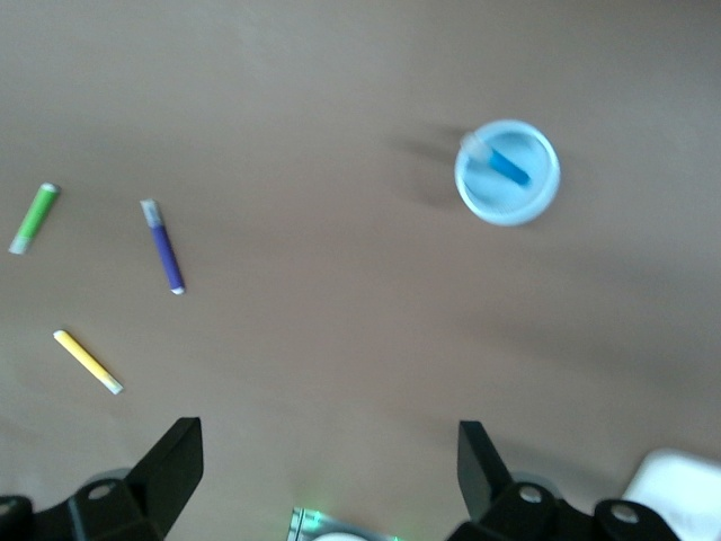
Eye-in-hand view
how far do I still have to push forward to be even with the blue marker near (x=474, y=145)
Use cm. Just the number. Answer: 25.7
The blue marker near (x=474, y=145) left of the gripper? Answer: no
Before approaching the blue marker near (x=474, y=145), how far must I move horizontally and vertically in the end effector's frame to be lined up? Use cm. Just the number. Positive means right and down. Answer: [11.7, -14.8]
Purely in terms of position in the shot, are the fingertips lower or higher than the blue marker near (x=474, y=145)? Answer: lower
